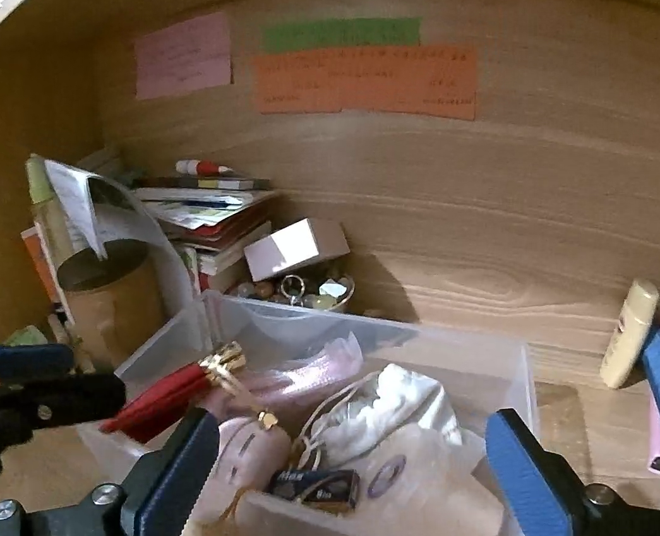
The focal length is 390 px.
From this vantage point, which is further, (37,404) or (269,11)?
(269,11)

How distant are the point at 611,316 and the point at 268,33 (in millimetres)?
430

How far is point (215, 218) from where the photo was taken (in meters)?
0.307

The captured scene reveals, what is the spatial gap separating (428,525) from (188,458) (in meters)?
0.111

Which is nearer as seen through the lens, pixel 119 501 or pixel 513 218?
pixel 119 501

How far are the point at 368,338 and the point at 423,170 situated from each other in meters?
0.159

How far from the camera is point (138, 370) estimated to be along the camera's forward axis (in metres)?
0.235

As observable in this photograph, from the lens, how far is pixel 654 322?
0.871 feet

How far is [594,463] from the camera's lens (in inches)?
8.37

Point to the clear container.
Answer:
(520,385)

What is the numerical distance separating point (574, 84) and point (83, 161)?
508 millimetres

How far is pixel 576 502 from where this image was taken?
5.8 centimetres

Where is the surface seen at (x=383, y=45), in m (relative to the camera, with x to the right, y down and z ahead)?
(0.043, -0.195, 0.298)

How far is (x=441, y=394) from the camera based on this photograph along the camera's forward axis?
0.739 ft

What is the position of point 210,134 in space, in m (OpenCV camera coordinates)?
(-0.130, -0.148, 0.397)

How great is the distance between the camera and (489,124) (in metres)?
0.293

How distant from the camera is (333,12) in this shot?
299 millimetres

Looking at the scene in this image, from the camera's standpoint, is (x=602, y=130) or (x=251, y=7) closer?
(x=602, y=130)
